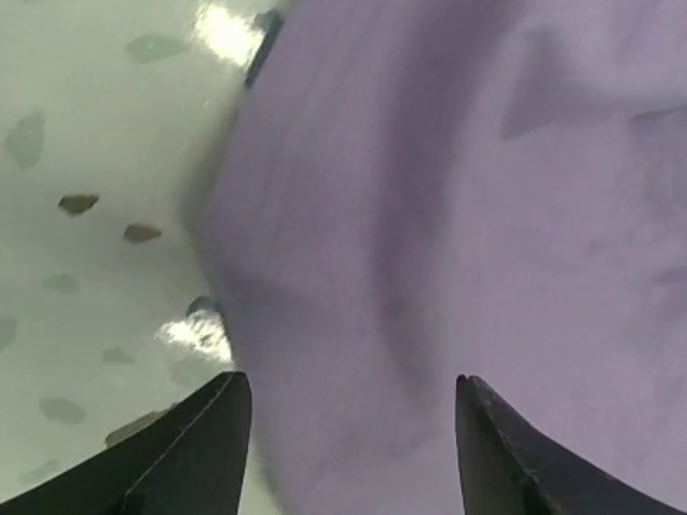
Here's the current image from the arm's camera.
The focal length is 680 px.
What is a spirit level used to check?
Whether a surface is level or plumb.
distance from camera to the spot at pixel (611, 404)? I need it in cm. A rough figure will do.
Approximately 25 cm.
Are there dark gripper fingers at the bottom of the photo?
Yes, two of them.
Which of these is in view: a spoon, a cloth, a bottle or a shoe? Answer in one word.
Cloth
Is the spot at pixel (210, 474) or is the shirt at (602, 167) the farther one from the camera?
The shirt at (602, 167).
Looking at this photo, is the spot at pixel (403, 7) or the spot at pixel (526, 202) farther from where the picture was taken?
The spot at pixel (526, 202).
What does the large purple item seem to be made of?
Soft fabric.
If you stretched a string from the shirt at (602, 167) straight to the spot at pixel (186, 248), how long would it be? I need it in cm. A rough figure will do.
Approximately 14 cm.
